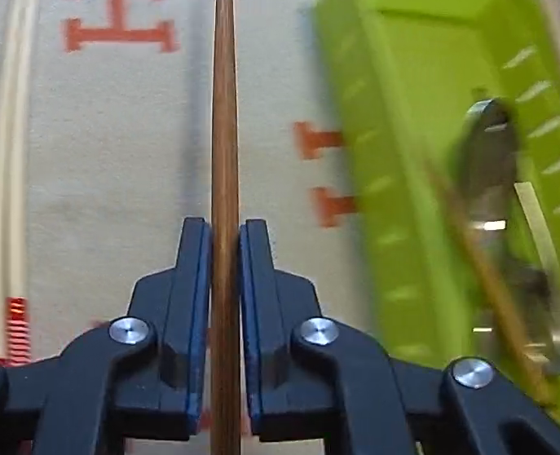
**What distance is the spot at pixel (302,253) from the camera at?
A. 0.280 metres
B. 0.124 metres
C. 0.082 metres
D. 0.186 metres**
D. 0.186 metres

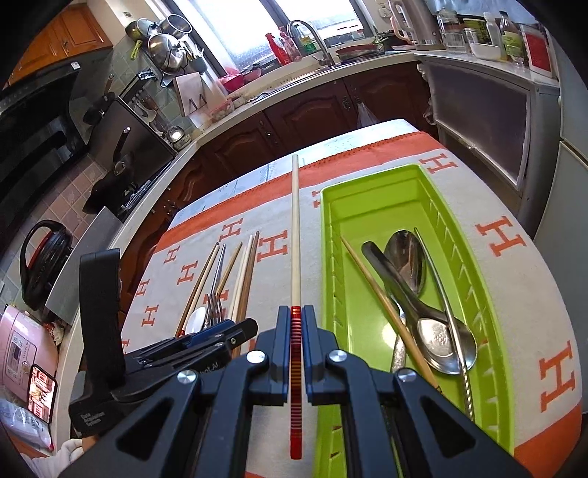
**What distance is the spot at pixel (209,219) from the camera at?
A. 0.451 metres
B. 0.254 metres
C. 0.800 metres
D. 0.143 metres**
A. 0.451 metres

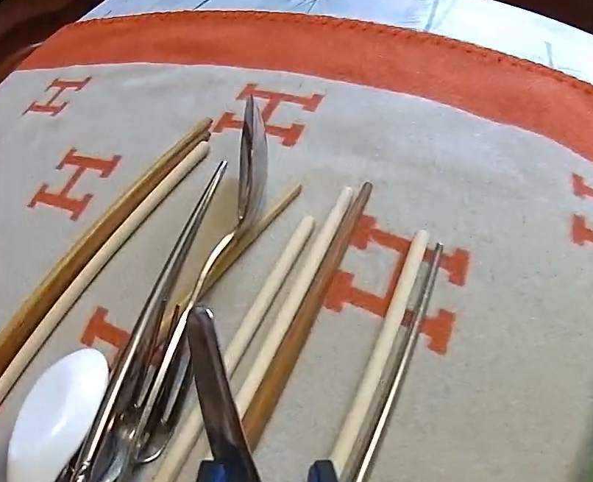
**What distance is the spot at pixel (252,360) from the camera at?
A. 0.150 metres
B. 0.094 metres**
A. 0.150 metres

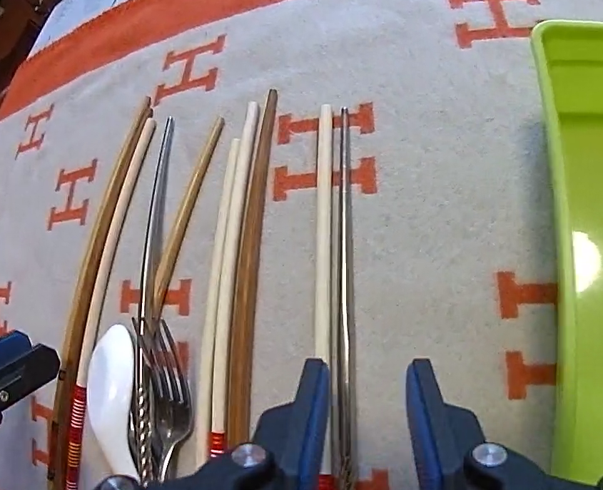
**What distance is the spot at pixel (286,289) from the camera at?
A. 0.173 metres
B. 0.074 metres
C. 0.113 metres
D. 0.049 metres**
A. 0.173 metres

